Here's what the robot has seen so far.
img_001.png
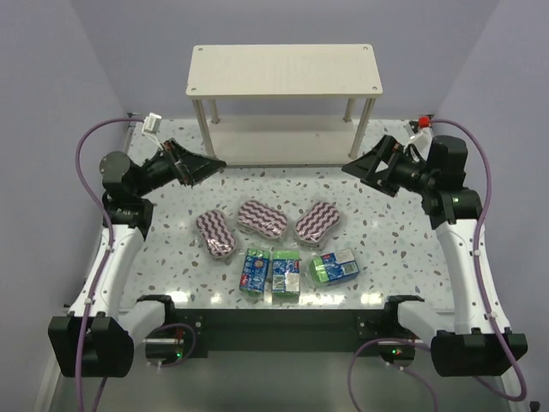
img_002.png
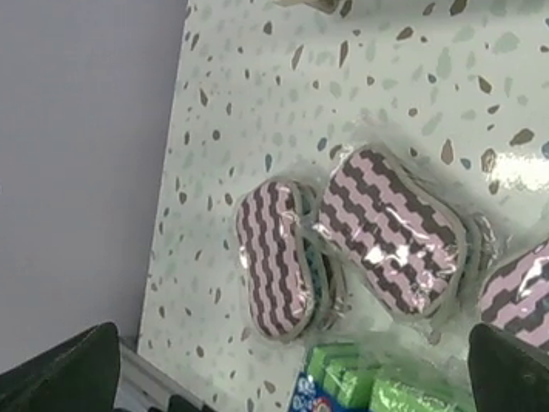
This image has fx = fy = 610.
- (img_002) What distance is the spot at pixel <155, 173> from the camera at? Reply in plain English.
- The camera sees the spot at pixel <155, 173> at a depth of 94.0cm.
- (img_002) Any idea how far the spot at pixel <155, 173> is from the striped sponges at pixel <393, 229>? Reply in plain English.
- The distance separating the spot at pixel <155, 173> and the striped sponges at pixel <393, 229> is roughly 56.0cm.
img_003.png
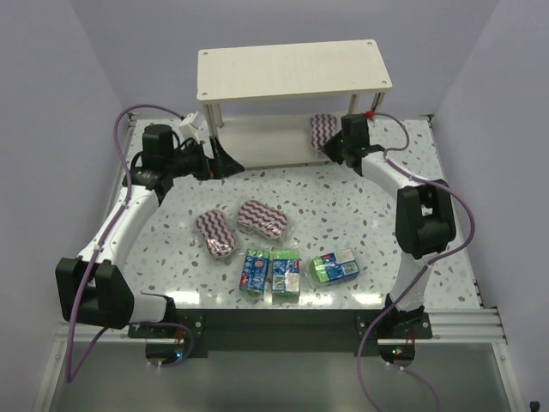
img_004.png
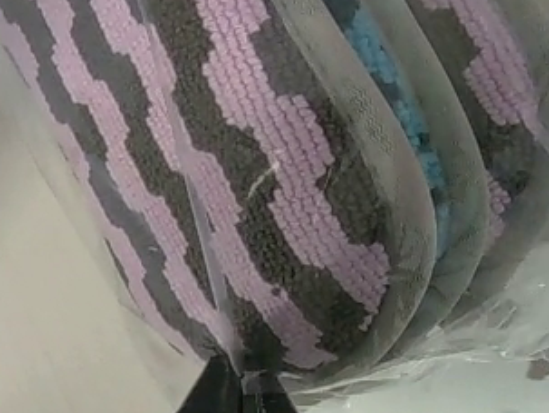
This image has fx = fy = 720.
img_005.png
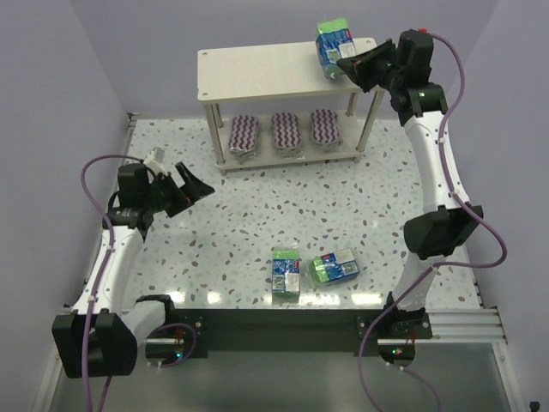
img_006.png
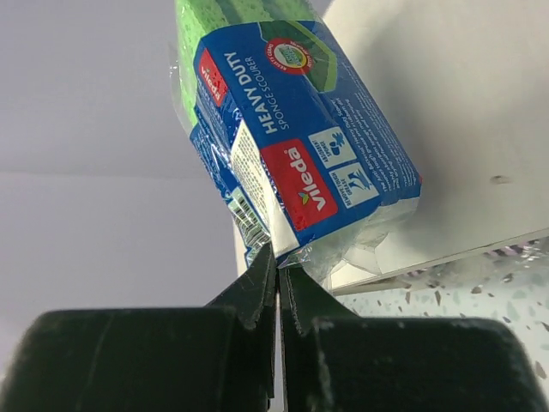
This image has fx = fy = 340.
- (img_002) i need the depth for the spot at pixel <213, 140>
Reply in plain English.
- The camera sees the spot at pixel <213, 140> at a depth of 78.7cm.
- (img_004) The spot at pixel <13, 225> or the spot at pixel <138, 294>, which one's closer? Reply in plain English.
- Of the spot at pixel <138, 294> and the spot at pixel <13, 225>, the camera is closer to the spot at pixel <138, 294>.
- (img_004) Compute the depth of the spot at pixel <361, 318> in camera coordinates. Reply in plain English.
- The range from the camera to the spot at pixel <361, 318> is 12.0cm.
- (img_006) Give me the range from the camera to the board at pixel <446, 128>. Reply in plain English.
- The estimated depth of the board at pixel <446, 128> from the camera is 15.3cm.
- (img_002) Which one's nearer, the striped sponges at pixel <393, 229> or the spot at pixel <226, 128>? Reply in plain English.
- Of the striped sponges at pixel <393, 229> and the spot at pixel <226, 128>, the lower depth value goes to the striped sponges at pixel <393, 229>.
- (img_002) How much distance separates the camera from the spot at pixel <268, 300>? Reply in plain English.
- Measured from the camera, the spot at pixel <268, 300> is 56.4cm away.
